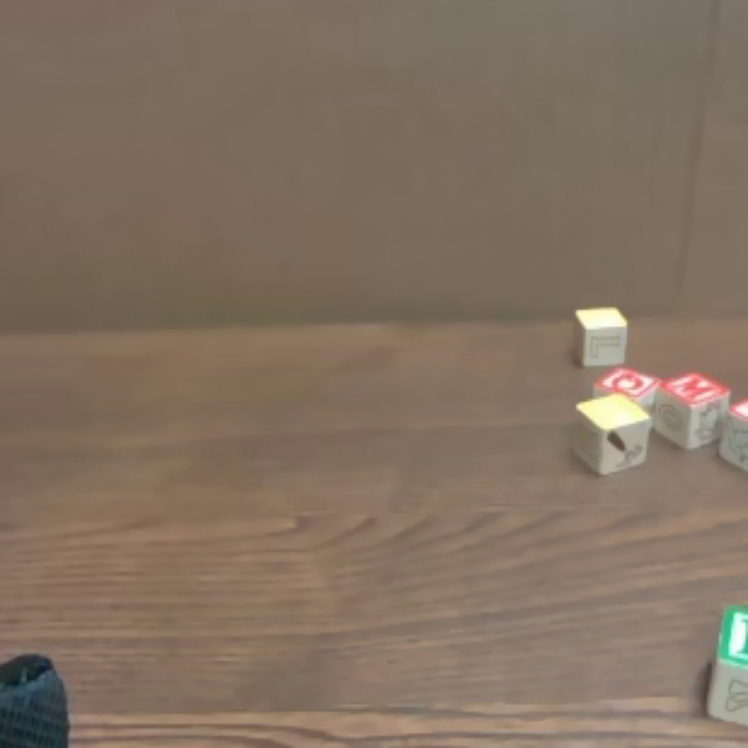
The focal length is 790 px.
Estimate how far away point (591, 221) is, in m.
0.58
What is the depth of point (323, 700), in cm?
29.9
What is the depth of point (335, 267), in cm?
61.1
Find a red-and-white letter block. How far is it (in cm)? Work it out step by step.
Location: (693, 398)
Edges: (677, 445), (700, 376)
Span in pixels = √((700 - 677)² + (445 - 376)²) = 73 px
Real span ≈ 4.1 cm
Distance from the camera = focal length × real span / span in pixels = 790 × 4.1 / 73 = 44.4 cm
